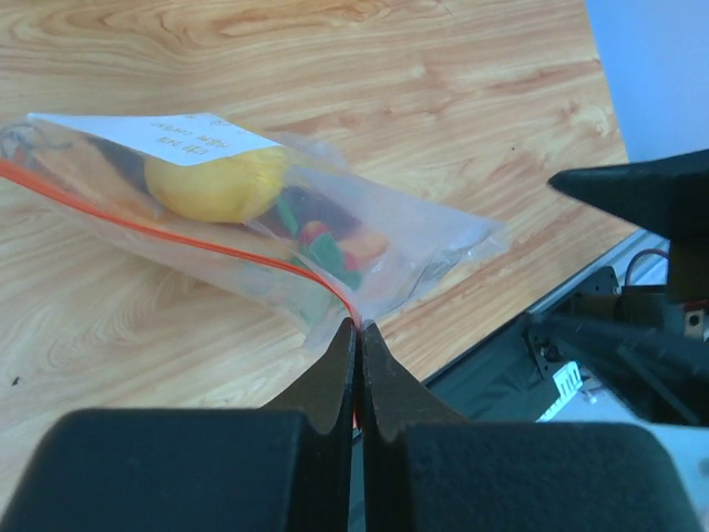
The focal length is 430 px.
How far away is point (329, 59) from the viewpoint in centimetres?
40.0

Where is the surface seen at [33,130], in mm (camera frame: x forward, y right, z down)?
(276, -212, -90)

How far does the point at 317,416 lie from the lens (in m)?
0.071

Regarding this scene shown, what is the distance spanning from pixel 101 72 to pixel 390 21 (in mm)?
277

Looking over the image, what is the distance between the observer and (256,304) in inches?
13.77

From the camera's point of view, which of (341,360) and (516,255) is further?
(516,255)

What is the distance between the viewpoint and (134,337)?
1.002 feet

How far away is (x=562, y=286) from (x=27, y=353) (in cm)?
54.6

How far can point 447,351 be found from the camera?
1.473ft

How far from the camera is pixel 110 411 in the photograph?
0.033 metres

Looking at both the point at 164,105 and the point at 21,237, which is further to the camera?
the point at 164,105

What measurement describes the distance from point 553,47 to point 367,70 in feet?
1.028

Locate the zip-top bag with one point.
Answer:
[266, 222]

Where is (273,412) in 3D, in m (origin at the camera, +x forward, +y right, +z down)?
(0.033, -0.007, 0.011)

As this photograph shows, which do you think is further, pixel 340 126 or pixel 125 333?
pixel 340 126

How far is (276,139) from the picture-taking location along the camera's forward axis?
1.210 feet

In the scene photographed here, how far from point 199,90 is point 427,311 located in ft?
0.936

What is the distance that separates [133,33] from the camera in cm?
31.7
